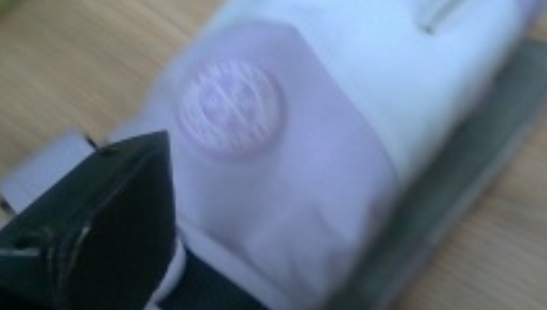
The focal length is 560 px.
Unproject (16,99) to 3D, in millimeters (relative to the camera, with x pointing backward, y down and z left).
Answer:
(-293, -28, 125)

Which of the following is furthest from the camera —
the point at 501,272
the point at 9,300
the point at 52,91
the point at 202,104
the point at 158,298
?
the point at 52,91

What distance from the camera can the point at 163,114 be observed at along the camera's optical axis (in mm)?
166

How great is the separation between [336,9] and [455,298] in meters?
0.105

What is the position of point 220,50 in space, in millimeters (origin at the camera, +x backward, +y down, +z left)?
(-169, -31, 15)

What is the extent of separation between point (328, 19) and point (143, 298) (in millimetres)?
113

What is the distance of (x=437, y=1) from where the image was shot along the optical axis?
0.172m

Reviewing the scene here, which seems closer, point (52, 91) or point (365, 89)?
point (365, 89)

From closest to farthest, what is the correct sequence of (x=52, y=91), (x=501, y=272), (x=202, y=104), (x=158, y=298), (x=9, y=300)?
1. (x=9, y=300)
2. (x=158, y=298)
3. (x=202, y=104)
4. (x=501, y=272)
5. (x=52, y=91)

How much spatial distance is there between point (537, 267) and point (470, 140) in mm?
53

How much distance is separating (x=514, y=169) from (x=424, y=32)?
0.077 meters

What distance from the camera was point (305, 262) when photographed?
0.142 m

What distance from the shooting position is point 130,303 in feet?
0.270

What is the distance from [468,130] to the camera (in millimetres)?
212

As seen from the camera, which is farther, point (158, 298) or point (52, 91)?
point (52, 91)

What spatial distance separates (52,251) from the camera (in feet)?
0.219

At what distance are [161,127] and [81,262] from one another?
0.319ft

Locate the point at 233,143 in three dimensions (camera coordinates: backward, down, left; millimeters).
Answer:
(-157, -3, 10)

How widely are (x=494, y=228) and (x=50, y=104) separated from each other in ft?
0.701

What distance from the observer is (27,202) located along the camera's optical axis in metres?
0.160

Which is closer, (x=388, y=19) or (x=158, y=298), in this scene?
(x=158, y=298)

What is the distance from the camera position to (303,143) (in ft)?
0.512

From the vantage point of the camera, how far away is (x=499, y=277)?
0.188 meters
